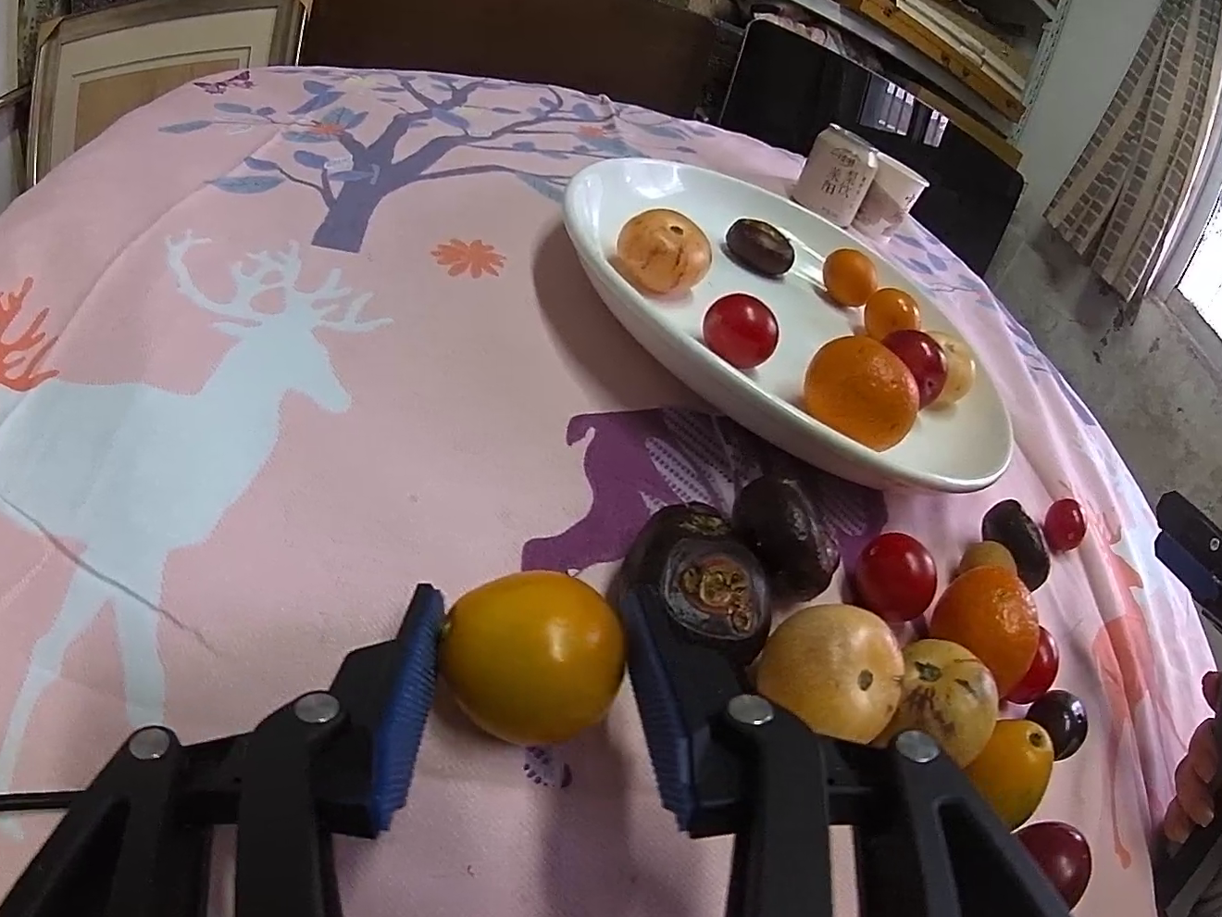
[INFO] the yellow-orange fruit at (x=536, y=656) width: 1.4 inches
